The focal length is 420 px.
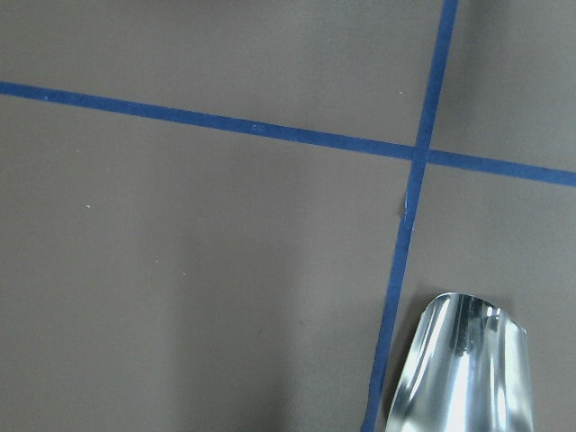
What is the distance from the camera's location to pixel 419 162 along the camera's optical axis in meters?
0.301

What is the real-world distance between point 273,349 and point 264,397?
38 millimetres

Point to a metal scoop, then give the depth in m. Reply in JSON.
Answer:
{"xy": [463, 368], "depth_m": 0.286}

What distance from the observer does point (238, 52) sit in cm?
30.8

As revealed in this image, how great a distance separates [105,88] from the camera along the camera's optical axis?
317 mm

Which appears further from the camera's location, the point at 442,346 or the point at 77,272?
the point at 77,272

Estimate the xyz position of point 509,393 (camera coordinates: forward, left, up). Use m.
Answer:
(0.284, -0.151, -0.123)

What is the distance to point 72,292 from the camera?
32.7 centimetres

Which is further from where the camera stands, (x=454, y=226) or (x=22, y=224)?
(x=22, y=224)

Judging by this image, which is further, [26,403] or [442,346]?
[26,403]

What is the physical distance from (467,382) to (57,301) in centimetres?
31.2

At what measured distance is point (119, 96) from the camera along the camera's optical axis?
316 millimetres

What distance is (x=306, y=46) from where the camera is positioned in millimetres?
304

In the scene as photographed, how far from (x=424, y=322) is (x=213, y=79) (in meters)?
0.233

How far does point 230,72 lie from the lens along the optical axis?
12.16 inches

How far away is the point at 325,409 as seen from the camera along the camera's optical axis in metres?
0.316

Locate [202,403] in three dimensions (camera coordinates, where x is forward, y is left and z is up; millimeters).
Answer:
(323, 67, -147)

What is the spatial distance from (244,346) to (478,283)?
0.180 meters
